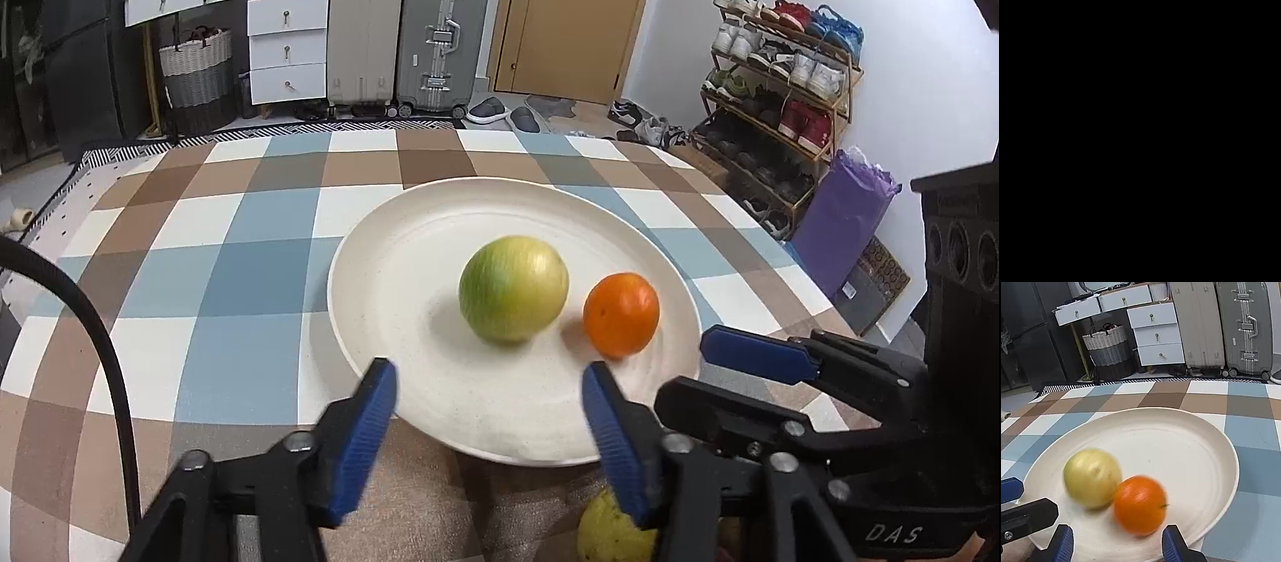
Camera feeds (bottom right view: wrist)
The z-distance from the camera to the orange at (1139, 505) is 0.14 meters.
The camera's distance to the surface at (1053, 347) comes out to 1.91 meters.
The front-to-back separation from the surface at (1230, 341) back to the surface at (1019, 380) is 0.93 meters.
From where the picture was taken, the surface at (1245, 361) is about 1.52 meters away.
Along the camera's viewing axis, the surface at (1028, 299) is 1.69 meters out.
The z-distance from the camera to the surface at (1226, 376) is 1.62 meters.
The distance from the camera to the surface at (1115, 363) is 1.94 meters.
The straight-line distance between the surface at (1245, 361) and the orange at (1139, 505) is 1.65 meters.
